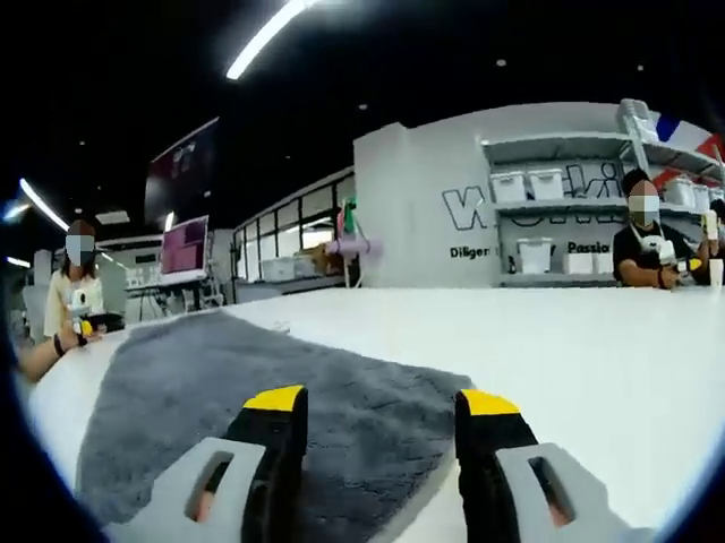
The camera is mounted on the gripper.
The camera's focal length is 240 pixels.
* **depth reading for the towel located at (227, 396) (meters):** 0.18
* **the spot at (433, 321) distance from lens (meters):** 0.45
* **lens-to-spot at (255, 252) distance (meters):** 5.44
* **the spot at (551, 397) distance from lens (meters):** 0.15
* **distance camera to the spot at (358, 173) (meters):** 2.92
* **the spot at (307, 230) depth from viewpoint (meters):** 4.69
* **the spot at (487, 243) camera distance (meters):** 2.32
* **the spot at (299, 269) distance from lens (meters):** 2.66
